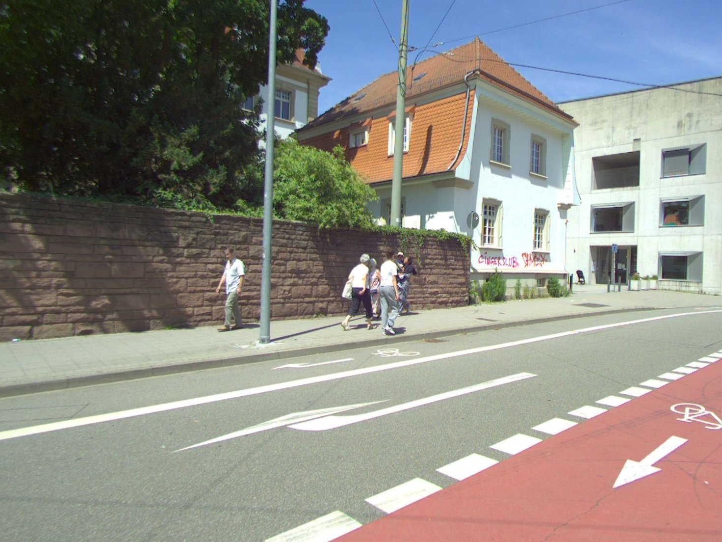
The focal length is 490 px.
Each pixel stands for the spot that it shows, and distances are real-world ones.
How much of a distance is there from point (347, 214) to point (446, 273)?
473 centimetres

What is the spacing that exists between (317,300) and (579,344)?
247 inches

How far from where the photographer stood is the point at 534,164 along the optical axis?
21018 millimetres

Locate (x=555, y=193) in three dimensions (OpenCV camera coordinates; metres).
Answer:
(9.06, -3.46, 22.00)

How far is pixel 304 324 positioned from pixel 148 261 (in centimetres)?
342

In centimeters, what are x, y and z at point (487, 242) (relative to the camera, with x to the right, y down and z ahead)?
(500, -108, 1891)

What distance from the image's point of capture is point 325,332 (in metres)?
10.3

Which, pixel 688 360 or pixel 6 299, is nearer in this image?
pixel 688 360

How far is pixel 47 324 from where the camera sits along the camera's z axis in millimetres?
8883

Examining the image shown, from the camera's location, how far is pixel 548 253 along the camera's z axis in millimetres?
21699

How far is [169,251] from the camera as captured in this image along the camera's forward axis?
10131 millimetres

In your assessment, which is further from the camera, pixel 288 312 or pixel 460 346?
pixel 288 312

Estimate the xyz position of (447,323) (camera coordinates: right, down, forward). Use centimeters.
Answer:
(221, 127, 1224)

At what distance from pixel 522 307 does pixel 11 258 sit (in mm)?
13778

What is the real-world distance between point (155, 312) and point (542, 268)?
54.5 feet

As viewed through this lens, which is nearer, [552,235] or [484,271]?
[484,271]

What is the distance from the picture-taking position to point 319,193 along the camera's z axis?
12.3m

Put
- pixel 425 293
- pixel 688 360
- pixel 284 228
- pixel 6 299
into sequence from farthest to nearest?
pixel 425 293, pixel 284 228, pixel 6 299, pixel 688 360

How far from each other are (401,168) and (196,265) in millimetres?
7823

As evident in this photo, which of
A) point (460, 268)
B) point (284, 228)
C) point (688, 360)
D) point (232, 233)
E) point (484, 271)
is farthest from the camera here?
point (484, 271)

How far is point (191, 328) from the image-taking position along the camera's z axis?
10.3m

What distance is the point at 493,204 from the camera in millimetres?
19107

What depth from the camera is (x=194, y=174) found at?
1195 centimetres
